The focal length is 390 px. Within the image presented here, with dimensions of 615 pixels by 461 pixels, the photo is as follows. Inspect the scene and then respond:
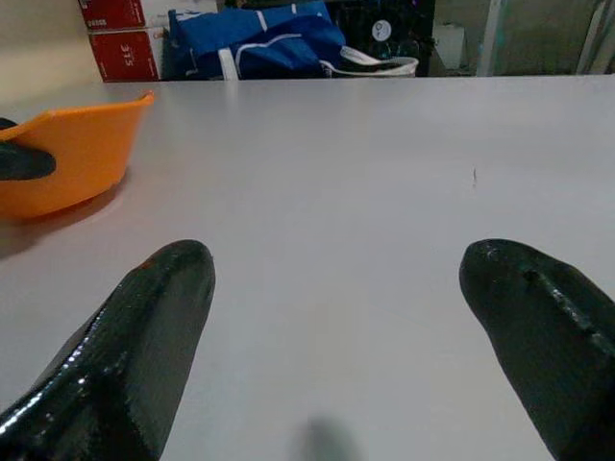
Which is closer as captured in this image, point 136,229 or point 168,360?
point 168,360

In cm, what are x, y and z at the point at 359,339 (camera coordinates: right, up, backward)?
(2.3, -5.1, -17.6)

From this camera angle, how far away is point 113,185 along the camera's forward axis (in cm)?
34.2

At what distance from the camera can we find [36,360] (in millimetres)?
178

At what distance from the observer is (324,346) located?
17.4cm

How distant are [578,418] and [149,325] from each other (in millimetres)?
73

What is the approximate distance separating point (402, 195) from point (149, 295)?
9.96 inches

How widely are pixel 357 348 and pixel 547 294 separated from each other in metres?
0.111

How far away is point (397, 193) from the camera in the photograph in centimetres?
30.1

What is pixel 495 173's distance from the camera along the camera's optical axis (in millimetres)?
324

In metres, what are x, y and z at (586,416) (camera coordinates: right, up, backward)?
(0.045, -0.030, -0.063)

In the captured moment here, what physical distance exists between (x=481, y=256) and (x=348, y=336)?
0.320 ft

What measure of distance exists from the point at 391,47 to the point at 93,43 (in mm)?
673

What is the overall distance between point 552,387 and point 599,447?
0.41 inches

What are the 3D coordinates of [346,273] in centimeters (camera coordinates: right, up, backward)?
(2.1, -2.6, -21.8)

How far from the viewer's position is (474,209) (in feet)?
0.898

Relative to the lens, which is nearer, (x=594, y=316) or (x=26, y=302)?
(x=594, y=316)

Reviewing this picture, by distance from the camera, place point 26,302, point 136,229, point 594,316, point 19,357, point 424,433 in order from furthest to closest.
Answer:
point 136,229, point 26,302, point 19,357, point 424,433, point 594,316

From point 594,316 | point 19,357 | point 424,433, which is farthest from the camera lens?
point 19,357

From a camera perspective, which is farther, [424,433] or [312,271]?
[312,271]

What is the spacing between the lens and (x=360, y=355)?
16.8 cm

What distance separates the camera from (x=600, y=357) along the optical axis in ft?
0.200

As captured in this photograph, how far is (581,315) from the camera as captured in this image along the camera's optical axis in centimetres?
6.4
